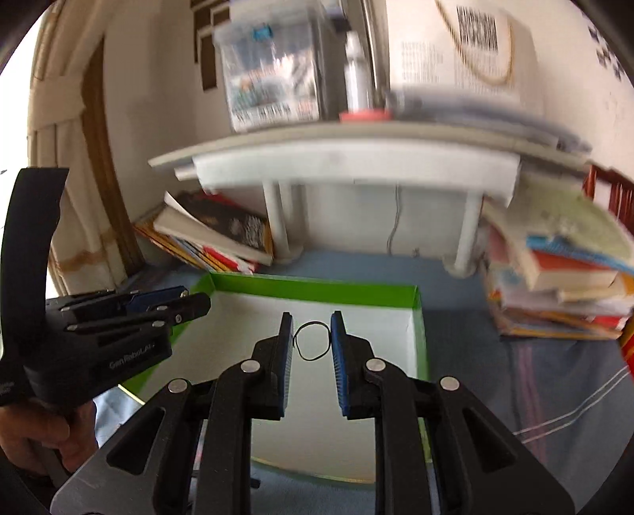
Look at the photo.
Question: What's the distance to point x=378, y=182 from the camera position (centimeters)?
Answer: Point x=378, y=182 sits about 15.0 centimeters away.

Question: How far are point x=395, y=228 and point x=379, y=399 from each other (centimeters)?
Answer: About 42.7 centimeters, straight-line.

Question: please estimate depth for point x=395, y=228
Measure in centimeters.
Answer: Estimated at 45.5 centimeters.

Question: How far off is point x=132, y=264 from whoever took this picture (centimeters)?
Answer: Somewhere near 42.0 centimeters.

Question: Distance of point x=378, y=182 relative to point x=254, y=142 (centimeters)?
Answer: Somewhere around 9.4 centimeters.

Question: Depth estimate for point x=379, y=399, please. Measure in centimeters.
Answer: About 6.4 centimeters.

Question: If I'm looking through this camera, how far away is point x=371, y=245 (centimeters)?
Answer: It's 49.3 centimeters away.

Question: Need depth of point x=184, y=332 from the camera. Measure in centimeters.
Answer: Somewhere near 26.9 centimeters.

